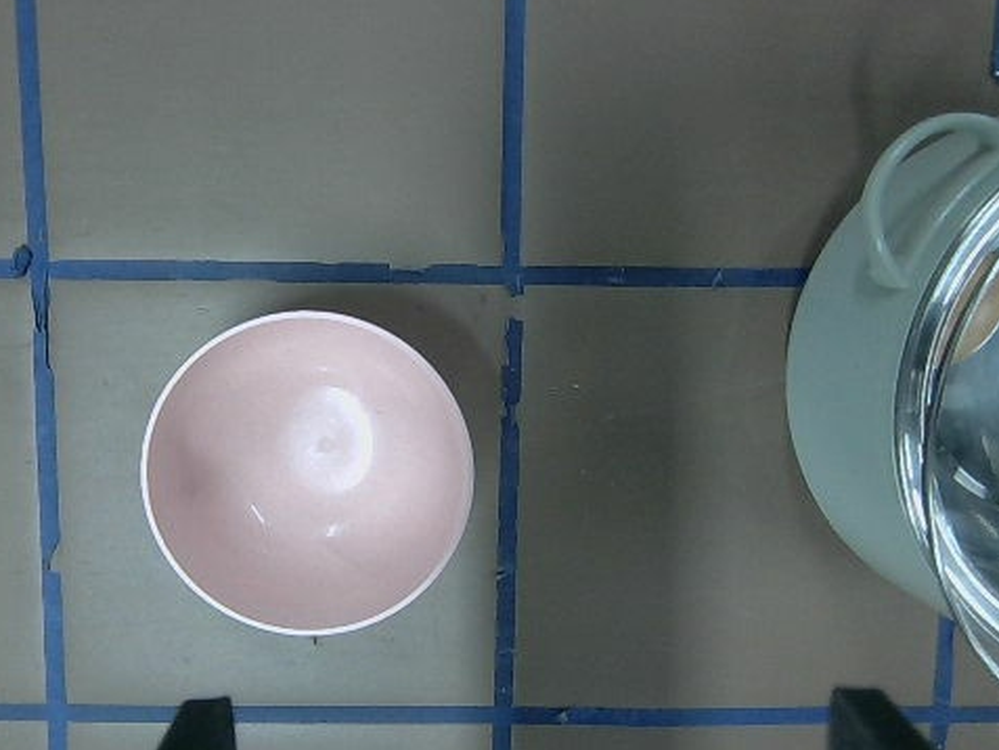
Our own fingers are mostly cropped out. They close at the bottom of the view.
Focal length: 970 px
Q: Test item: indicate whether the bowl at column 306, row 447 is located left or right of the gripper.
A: left
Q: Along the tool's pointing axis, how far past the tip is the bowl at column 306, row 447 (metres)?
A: ~0.333 m
